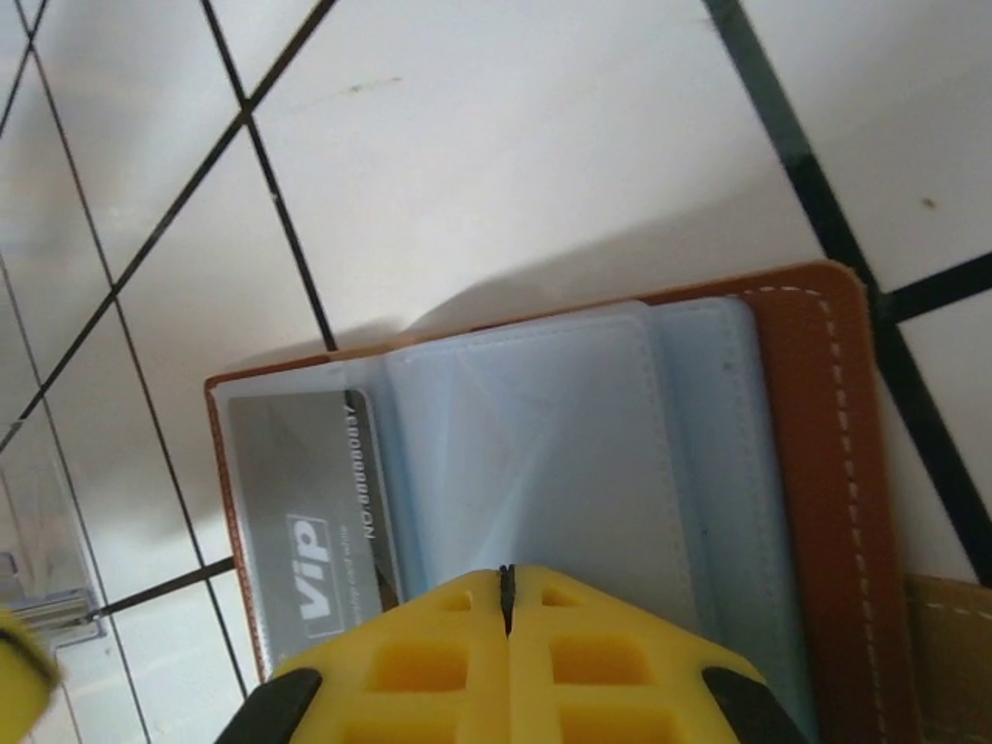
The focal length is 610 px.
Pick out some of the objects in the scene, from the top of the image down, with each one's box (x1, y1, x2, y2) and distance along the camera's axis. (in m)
grey vip card: [228, 391, 395, 666]; 0.132 m
clear plastic box: [0, 411, 102, 648]; 0.306 m

